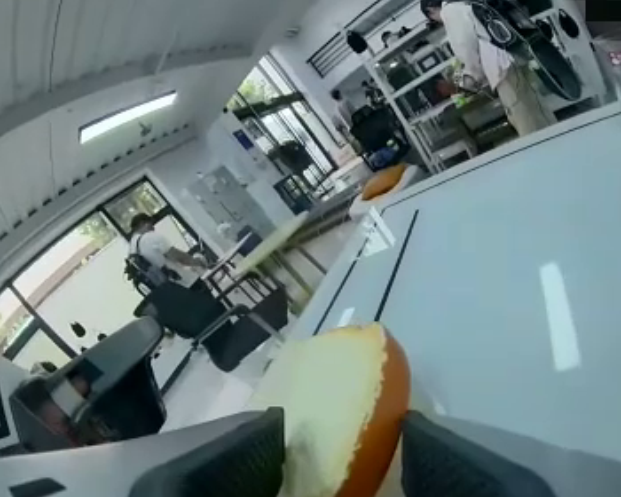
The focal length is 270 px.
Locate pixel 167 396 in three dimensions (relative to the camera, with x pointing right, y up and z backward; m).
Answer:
(-1.962, -1.912, -3.083)

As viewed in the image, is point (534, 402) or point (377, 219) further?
point (377, 219)

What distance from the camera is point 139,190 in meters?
4.140

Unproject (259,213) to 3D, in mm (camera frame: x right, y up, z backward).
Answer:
(-903, 621, -4792)

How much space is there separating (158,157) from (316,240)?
298.9 cm

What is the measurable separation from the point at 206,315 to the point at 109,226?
3.338 meters

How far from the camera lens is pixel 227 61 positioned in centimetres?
323.4

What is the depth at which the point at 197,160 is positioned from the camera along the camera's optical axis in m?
4.650

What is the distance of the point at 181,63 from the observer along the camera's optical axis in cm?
268.1

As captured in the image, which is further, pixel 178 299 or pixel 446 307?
pixel 178 299

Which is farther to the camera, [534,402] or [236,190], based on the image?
[236,190]

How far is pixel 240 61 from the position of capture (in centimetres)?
352.5

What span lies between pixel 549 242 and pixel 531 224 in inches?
1.26

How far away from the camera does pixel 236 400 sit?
198.9cm

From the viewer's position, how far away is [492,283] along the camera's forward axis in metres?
0.172

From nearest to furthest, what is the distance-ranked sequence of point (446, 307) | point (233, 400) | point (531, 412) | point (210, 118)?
point (531, 412)
point (446, 307)
point (233, 400)
point (210, 118)

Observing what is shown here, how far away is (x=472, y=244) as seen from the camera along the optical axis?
8.73 inches

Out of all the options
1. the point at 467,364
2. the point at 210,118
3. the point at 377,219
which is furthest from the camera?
the point at 210,118

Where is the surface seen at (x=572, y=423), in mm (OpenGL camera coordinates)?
(118, -77, -72)

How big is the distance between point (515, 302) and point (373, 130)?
140.27 inches

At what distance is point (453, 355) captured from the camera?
5.87 inches

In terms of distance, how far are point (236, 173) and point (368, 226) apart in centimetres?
497.3

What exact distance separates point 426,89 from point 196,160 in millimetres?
3845
